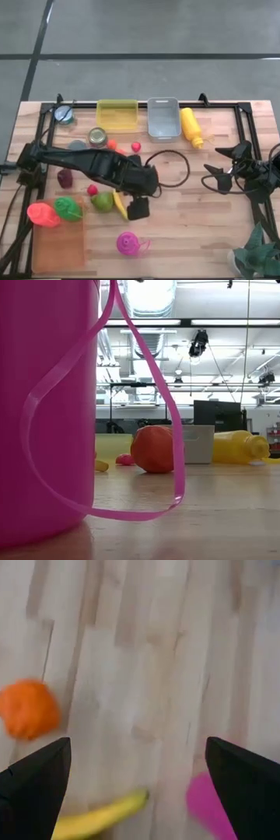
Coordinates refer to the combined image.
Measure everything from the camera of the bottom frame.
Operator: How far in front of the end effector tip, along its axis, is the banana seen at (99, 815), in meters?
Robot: roughly 0.140 m
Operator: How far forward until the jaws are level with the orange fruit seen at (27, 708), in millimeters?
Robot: roughly 162 mm
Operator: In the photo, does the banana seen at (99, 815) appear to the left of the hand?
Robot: yes
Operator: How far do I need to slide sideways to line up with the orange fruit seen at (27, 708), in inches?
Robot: left: 4.3 in
